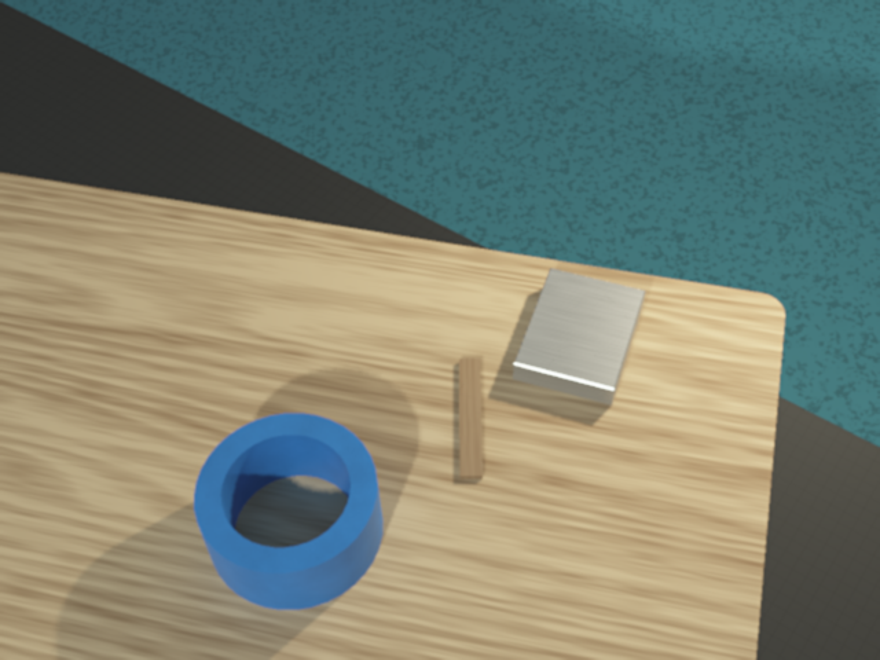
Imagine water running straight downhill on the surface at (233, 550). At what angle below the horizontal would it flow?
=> 0 deg
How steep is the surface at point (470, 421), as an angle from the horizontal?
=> 0 deg
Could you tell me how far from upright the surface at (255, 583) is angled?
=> 0 deg
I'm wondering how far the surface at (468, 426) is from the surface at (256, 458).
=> 139 millimeters
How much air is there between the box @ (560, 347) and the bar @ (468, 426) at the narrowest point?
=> 22 millimeters
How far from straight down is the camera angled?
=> 38 deg
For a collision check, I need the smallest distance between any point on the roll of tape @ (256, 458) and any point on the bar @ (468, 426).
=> 53 millimeters
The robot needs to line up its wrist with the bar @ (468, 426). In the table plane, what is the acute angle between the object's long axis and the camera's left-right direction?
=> 90 deg
